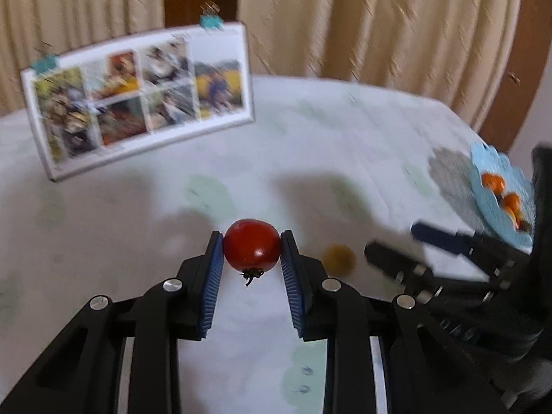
Would the red tomato at (x=251, y=243) go between two walls 7 cm apart? yes
How far away from the viewer does the red tomato at (x=251, y=243) sit? In cm, please. Roughly is fine. Use a full sentence. The distance between the camera and the red tomato at (x=251, y=243) comes out to 11 cm.
